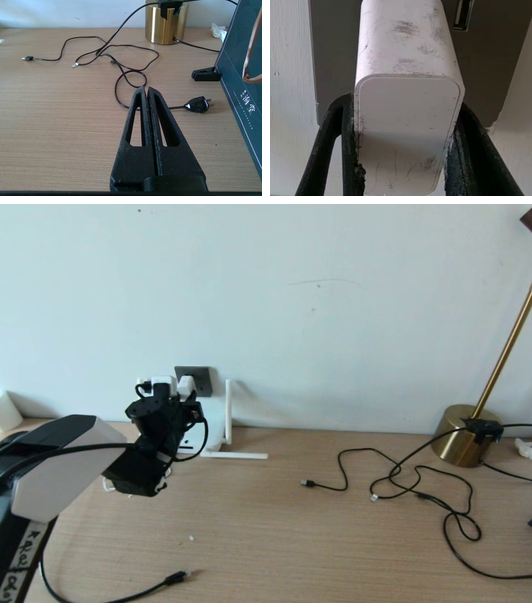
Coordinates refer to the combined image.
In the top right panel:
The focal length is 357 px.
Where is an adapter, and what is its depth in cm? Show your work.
Location: (408, 83)
Edge pixels: (353, 103), (461, 103)
Span in pixels = 461 - 353 = 108 px
Real span: about 2.9 cm
Depth = focal length * real span / span in pixels = 357 * 2.9 / 108 = 9.6 cm
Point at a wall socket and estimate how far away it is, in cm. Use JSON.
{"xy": [498, 57], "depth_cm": 14.4}
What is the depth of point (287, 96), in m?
0.17
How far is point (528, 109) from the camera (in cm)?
16.9
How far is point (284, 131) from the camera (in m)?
0.18
